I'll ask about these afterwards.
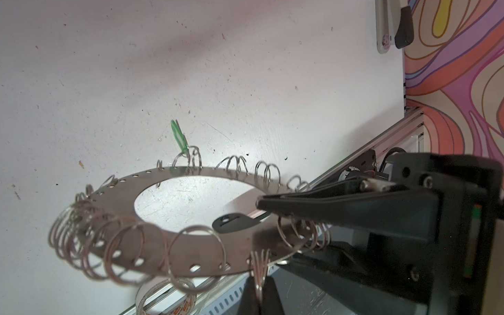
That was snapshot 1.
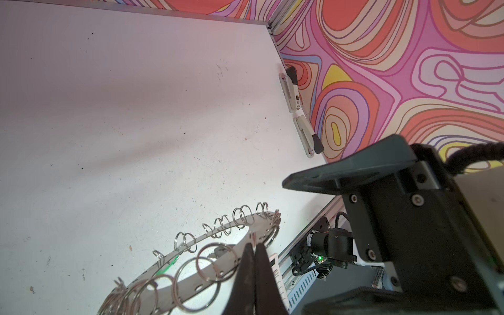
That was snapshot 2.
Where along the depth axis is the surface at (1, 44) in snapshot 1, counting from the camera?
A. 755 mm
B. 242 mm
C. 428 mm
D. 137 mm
B
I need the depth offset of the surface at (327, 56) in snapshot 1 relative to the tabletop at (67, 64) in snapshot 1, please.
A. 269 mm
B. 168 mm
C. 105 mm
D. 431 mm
B
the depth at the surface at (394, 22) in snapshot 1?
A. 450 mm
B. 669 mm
A
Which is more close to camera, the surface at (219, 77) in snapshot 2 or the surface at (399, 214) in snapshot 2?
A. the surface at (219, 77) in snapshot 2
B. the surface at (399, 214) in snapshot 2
B
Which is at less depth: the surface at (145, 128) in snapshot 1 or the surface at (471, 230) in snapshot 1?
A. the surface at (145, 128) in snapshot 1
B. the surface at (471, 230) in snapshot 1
B
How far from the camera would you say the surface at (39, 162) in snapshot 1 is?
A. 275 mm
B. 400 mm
A
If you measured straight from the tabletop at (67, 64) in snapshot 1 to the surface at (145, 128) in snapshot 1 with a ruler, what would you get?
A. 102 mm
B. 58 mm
A
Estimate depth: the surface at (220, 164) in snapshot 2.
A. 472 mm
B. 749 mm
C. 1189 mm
A
